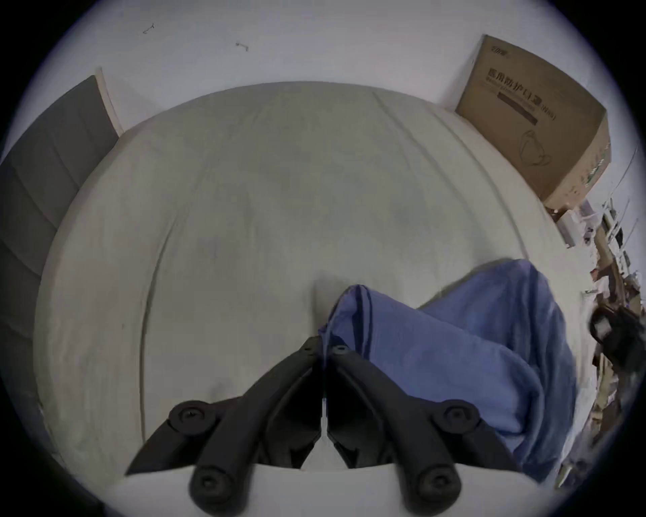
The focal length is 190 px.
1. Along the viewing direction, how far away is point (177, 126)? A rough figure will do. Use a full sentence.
Along the camera's viewing axis, point (177, 126) is 12 in out.
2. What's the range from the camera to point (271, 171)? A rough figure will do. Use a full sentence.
In camera coordinates, point (271, 171) has a depth of 8 in.
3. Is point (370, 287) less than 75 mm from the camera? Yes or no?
No.
